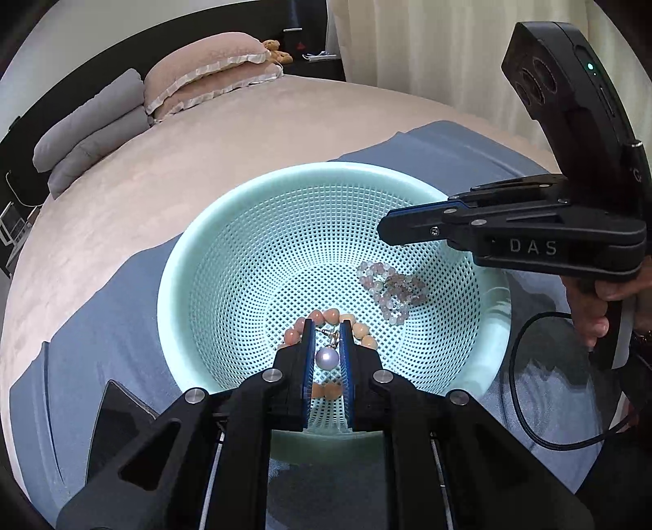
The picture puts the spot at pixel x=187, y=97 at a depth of 32.9in.
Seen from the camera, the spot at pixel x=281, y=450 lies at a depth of 3.1in.
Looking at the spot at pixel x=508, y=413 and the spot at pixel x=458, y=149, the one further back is the spot at pixel x=458, y=149.
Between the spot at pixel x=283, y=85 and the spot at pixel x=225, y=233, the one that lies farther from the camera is the spot at pixel x=283, y=85.
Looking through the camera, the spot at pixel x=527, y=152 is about 15.1in away.
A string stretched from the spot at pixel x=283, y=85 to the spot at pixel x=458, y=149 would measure 32.3in.
